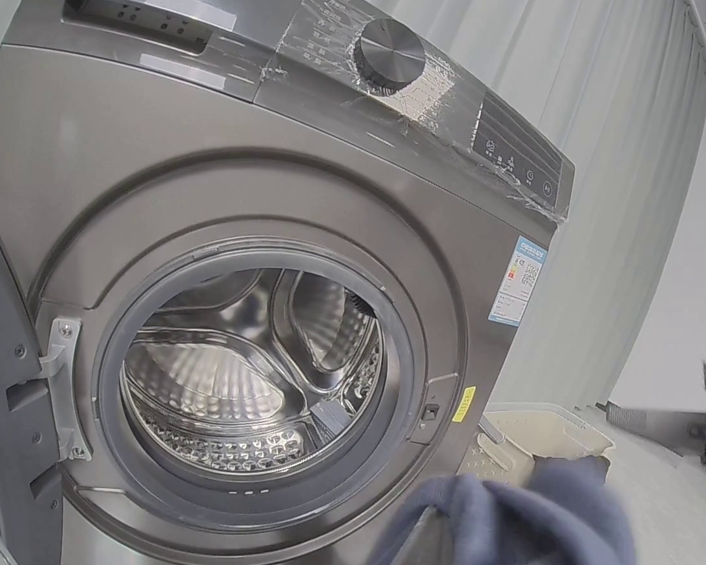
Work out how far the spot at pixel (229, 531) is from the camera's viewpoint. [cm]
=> 32.5 cm.
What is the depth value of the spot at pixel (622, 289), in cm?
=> 149.2 cm.
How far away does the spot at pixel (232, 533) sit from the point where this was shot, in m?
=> 0.329 m.
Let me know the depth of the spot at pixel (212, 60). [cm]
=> 22.2 cm.
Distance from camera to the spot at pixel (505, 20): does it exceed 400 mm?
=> Yes.
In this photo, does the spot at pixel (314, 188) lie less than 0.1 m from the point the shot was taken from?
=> No.
